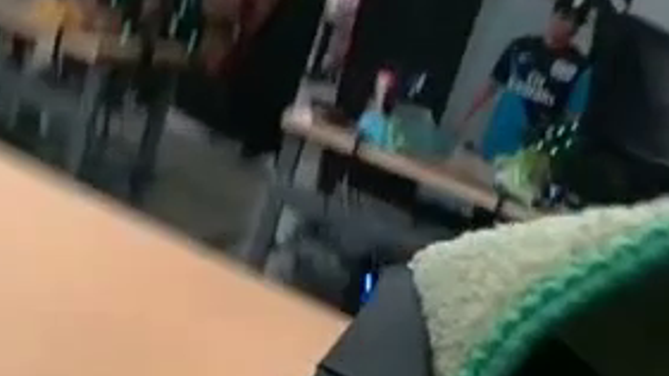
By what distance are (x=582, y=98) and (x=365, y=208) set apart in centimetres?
100.9

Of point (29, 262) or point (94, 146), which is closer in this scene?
point (29, 262)

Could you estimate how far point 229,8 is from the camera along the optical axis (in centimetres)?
370.1

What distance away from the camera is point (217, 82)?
12.338ft

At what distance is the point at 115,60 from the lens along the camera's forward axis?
11.414 ft

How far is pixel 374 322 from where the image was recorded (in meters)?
0.08

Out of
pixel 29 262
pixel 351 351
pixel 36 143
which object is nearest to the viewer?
pixel 351 351

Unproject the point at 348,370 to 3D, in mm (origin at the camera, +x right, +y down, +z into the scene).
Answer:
(1, 17, 73)

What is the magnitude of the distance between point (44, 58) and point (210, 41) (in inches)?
30.23

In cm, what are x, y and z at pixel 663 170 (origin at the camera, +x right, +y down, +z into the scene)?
(127.9, -7.0, 299.5)

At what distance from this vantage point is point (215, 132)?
12.456 feet

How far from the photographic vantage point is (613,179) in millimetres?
3045

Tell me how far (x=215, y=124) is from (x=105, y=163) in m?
0.56

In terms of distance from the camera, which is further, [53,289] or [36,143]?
[36,143]

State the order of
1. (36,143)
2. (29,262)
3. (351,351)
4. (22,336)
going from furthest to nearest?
1. (36,143)
2. (29,262)
3. (22,336)
4. (351,351)

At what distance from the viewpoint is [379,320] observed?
85 mm

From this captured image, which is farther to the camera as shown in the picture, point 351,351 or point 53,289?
point 53,289

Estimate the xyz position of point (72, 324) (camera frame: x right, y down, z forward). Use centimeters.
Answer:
(-33.4, 17.4, 98.6)

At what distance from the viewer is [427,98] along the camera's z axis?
342.0 cm

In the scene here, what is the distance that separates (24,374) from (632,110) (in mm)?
2740

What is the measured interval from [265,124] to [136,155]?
2.060 feet

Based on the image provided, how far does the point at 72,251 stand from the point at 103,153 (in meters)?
2.51

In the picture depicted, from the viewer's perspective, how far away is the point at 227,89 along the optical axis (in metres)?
3.76
